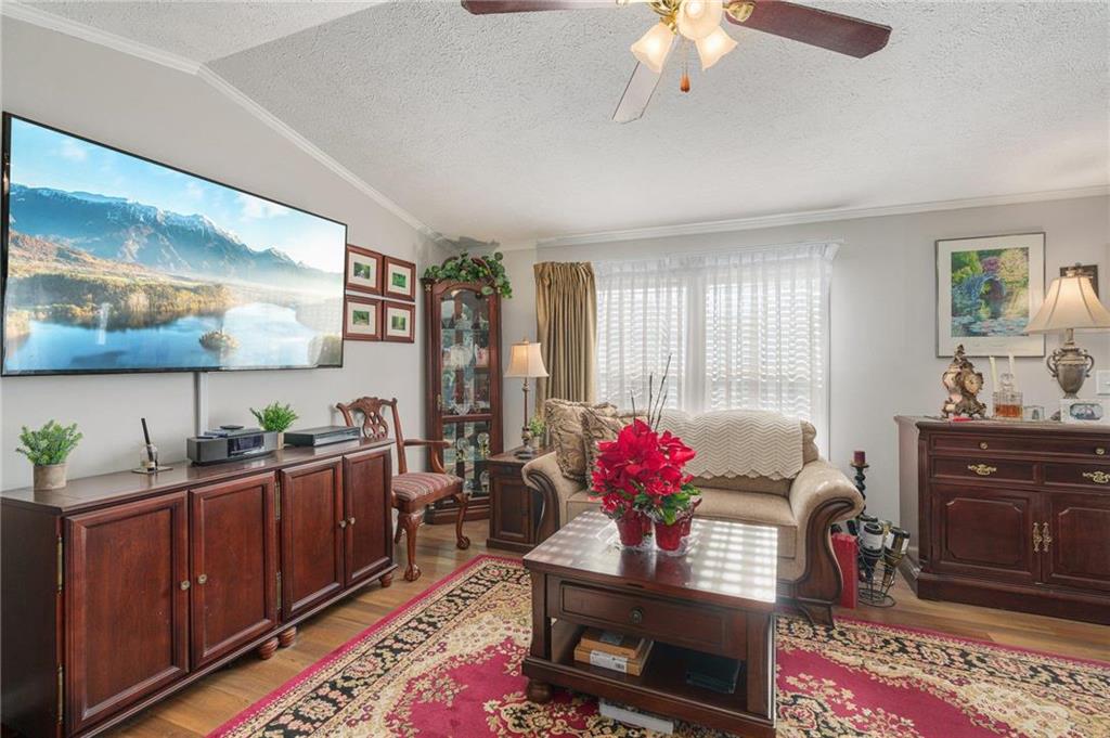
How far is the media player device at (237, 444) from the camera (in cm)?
222.3
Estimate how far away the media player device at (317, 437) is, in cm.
266.7
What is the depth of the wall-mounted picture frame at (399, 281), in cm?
337.2
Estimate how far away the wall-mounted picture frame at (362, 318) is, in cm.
320.6
